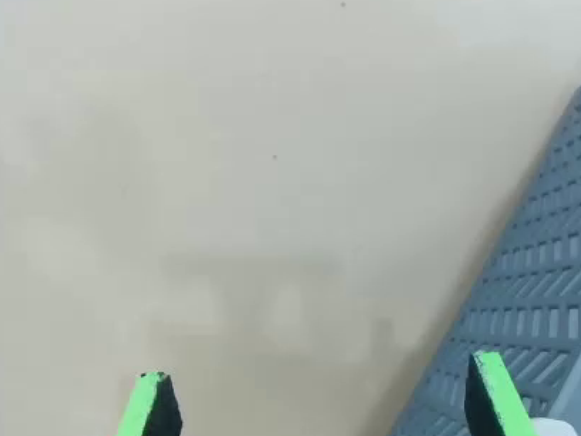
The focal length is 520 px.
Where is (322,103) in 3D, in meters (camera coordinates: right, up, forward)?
(0.016, 0.060, 0.264)

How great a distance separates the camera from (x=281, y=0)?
272mm

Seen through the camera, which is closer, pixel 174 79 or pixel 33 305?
pixel 33 305

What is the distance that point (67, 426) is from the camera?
0.739ft

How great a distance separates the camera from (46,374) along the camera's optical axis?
22.9cm

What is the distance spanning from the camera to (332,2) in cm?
27.5

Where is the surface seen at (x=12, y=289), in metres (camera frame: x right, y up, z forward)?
(-0.142, -0.034, 0.234)

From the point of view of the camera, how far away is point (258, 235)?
25.0cm

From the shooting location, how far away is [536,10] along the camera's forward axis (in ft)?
0.954

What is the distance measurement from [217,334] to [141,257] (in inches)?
2.04

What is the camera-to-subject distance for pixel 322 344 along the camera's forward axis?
0.802ft

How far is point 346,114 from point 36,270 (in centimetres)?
17.7

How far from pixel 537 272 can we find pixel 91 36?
252 mm

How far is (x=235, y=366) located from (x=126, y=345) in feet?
0.178

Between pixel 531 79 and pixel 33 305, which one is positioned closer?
pixel 33 305

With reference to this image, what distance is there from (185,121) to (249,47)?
2.08 inches

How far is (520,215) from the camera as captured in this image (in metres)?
0.253

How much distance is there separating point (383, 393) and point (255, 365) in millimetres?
65

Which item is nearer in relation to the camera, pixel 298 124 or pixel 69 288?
pixel 69 288

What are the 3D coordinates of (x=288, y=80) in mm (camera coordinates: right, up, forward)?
(-2, 72, 265)

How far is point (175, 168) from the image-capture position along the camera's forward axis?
0.251m
